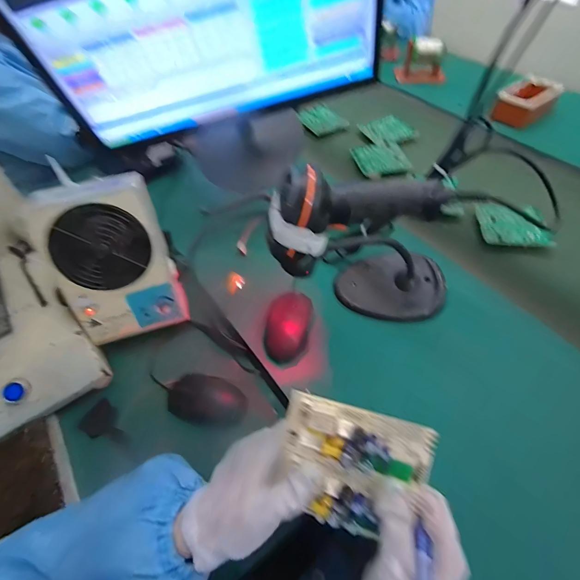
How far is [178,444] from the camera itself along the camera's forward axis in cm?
46.1

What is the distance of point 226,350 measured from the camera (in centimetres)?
53.4

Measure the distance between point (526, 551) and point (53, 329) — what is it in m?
0.684

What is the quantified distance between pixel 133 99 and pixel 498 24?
1101 mm

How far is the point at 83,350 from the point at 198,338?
0.520 ft

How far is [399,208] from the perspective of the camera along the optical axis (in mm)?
336

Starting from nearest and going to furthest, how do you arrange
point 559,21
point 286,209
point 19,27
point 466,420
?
point 286,209
point 19,27
point 466,420
point 559,21

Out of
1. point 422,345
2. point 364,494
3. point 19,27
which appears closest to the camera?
point 364,494

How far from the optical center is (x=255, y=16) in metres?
0.405

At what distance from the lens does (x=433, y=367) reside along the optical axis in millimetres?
681

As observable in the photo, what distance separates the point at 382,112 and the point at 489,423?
0.722 metres

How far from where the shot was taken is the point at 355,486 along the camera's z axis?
0.871ft

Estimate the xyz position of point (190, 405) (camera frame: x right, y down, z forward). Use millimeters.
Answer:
(-143, 166, 486)

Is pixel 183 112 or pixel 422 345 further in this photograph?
pixel 422 345

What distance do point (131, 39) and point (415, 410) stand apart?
753mm

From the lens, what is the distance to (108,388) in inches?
19.74

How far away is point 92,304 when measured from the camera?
0.473 m

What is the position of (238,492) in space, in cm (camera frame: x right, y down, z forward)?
(-4.0, 15.8, 26.3)

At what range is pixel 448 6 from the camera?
3.473ft

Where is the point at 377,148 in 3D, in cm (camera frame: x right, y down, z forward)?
(19.4, -31.0, 74.3)

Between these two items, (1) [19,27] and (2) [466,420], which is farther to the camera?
(2) [466,420]

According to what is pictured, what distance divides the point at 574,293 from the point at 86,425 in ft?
2.381

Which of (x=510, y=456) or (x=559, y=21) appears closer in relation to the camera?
(x=510, y=456)
